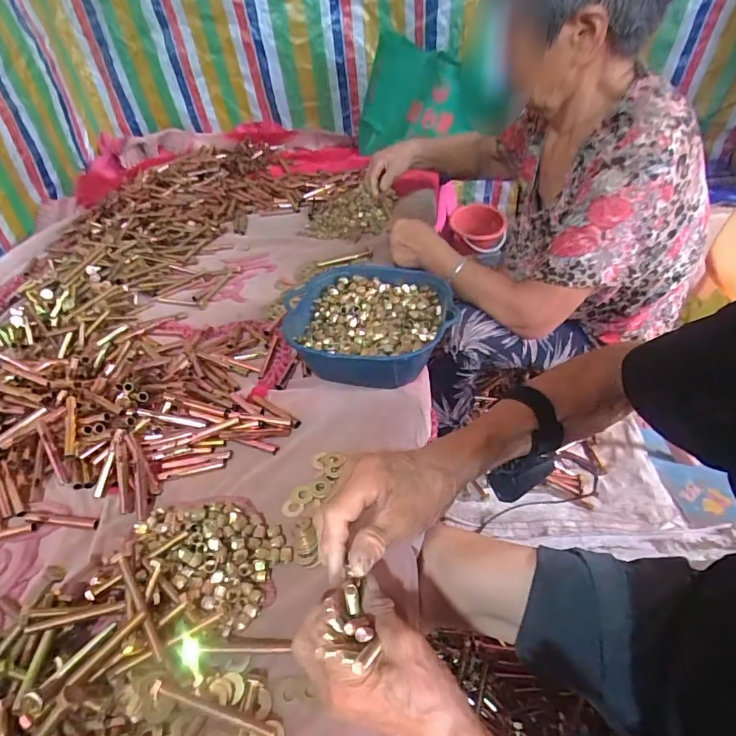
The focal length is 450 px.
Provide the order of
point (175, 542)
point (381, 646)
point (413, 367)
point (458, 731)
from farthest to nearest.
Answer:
1. point (413, 367)
2. point (175, 542)
3. point (381, 646)
4. point (458, 731)

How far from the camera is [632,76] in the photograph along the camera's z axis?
27.50 inches

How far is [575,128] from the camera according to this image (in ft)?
2.538

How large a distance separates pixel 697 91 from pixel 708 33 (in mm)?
119

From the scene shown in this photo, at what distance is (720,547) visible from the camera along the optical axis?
34.69 inches

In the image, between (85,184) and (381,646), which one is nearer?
(381,646)

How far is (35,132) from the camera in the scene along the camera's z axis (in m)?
1.116

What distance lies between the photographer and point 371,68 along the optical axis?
4.324 ft

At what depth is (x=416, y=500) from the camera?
341mm

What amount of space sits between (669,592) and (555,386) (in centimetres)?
25.4

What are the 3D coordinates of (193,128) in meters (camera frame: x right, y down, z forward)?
(-0.489, -0.654, 1.334)

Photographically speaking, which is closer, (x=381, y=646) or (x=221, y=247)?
(x=381, y=646)

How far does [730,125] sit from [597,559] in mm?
1435

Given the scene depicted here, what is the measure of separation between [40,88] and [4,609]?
1.234 meters

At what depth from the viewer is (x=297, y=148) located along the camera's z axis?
1.382 meters

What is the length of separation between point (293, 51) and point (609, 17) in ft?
2.854

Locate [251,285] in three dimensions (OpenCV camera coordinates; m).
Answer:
(-0.224, -0.150, 0.881)

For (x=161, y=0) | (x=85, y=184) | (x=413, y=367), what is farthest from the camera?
(x=85, y=184)

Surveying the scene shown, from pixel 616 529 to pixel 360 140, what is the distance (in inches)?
47.91

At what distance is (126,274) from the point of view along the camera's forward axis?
0.851 meters

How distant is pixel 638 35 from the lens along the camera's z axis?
661mm

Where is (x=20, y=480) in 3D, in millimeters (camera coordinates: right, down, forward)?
(-414, 136, 515)
